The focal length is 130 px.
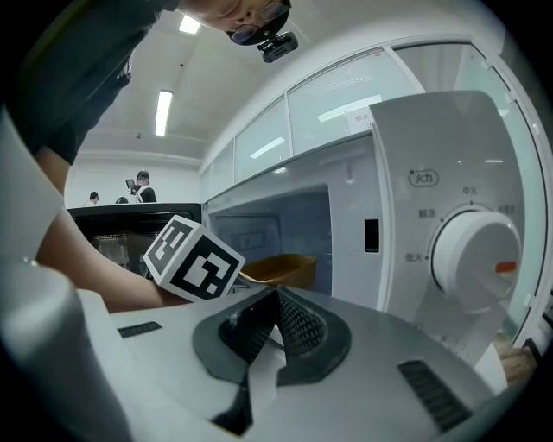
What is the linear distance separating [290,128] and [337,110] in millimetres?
464

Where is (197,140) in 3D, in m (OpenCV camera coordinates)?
(-2.056, -2.130, 2.744)

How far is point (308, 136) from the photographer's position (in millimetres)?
968

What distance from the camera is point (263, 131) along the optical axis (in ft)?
4.478

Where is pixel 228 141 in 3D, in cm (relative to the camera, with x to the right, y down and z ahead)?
(-85.4, -143.1, 200.1)

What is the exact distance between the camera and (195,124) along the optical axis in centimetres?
243.5

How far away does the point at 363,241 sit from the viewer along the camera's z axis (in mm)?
86

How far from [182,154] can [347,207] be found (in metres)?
4.124

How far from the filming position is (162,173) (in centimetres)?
266.2

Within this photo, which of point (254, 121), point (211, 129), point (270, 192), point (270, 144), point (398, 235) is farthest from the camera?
point (211, 129)

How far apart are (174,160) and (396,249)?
4.101m

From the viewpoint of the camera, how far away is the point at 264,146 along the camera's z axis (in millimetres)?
1358

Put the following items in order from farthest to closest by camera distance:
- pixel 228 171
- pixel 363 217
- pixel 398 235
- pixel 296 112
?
pixel 228 171 > pixel 296 112 > pixel 363 217 > pixel 398 235

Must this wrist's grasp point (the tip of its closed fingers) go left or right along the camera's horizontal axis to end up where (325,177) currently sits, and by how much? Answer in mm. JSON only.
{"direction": "right", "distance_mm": 46}

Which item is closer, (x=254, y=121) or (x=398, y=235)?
(x=398, y=235)

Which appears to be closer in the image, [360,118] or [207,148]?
[360,118]

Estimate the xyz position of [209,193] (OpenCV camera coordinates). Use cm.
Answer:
(-150.6, -64.8, 269.1)

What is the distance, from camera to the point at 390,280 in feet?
0.212

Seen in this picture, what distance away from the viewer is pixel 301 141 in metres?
1.023

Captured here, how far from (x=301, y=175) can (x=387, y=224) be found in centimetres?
7.9

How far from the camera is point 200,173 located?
313.1 cm

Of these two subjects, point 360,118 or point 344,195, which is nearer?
point 344,195

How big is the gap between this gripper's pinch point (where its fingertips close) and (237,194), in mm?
136

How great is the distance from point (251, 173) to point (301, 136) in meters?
0.770

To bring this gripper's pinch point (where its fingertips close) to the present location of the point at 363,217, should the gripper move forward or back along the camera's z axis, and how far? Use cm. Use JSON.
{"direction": "back", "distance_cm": 2.2}

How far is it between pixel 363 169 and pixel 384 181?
1.8 cm

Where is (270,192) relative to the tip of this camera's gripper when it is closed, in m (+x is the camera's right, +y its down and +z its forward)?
(-0.001, -0.087, 0.037)
